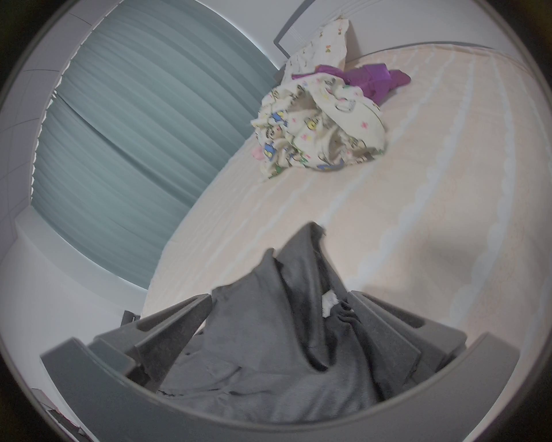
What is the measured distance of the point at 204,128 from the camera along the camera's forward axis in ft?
3.805

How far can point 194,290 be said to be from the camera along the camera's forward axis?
315 mm

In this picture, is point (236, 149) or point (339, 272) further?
point (236, 149)

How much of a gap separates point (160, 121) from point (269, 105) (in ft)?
4.567

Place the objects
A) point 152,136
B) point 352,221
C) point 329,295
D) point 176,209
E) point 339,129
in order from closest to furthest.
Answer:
point 329,295 → point 352,221 → point 339,129 → point 152,136 → point 176,209

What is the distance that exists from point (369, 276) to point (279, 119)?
278 millimetres

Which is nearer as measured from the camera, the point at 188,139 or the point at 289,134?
the point at 289,134

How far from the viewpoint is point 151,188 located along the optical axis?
123.3 cm

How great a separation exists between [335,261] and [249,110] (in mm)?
1571

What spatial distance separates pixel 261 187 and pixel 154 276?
4.019 feet

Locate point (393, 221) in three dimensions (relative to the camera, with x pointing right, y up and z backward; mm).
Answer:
(108, 0, -115)

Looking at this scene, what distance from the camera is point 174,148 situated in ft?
3.763

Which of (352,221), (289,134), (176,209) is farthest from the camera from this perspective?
(176,209)

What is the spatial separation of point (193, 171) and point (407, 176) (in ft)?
5.228

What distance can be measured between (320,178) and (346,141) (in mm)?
66

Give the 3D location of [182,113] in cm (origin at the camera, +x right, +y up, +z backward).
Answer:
(-83.5, 96.5, -102.3)

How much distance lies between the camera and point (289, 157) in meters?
0.284

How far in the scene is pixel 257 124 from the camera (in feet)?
0.857

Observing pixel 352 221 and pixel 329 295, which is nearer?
pixel 329 295

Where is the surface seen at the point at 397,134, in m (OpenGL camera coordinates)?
(0.167, 0.119, -0.151)

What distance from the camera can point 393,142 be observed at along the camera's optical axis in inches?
5.98

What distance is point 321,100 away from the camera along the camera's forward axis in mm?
159

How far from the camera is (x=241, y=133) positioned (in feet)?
4.274
